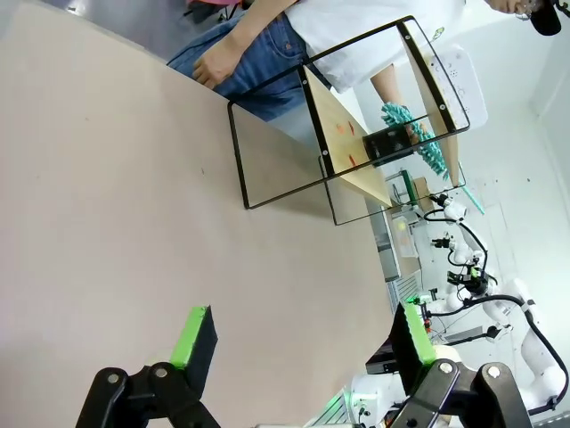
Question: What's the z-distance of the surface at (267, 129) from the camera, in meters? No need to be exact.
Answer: 0.68 m

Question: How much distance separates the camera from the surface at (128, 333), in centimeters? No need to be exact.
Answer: 28 cm

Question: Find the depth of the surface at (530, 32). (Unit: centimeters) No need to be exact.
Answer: 164 cm

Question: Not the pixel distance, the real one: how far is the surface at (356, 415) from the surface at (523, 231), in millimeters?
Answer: 3092 mm

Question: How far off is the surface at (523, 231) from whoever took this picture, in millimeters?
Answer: 2827 mm

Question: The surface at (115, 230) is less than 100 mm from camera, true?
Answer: No

